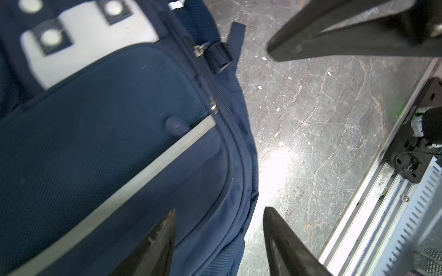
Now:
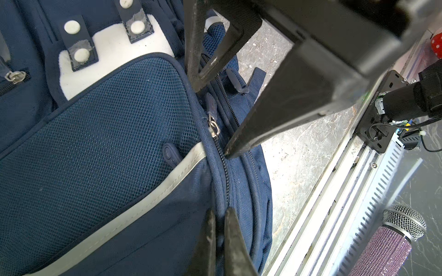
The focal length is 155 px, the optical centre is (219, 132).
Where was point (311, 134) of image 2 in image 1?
[332, 165]
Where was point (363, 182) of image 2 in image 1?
[392, 218]
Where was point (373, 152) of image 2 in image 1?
[406, 181]
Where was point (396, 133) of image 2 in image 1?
[434, 157]
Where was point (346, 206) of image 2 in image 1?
[370, 247]
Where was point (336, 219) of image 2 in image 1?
[358, 262]
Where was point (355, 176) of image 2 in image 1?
[382, 211]
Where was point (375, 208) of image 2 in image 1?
[404, 246]
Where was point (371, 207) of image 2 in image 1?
[399, 246]
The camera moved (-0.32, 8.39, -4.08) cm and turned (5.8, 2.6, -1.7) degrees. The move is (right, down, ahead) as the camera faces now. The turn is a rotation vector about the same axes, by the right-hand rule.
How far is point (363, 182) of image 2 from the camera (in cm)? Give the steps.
Same point in image 1: (392, 218)
Lens distortion: small, but non-square pixels can throw off triangulation
Estimated depth ≈ 31.1 cm
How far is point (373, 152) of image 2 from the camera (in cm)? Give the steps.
Same point in image 1: (406, 181)
Lens distortion: small
Corrected for the turn = (406, 181) rotated by (-5.8, -2.6, 1.7) degrees = (395, 201)
Parallax in y = 201 − 152 = 49 px
Pixels from centre = 201 − 132 = 69 px
Depth = (focal length × move down − pixels from centre × move ahead) / parallax = (155 × 8.39 − 69 × (-4.08)) / 49 = (1300.45 − (-281.52)) / 49 = 1581.97 / 49 = 32.3 cm
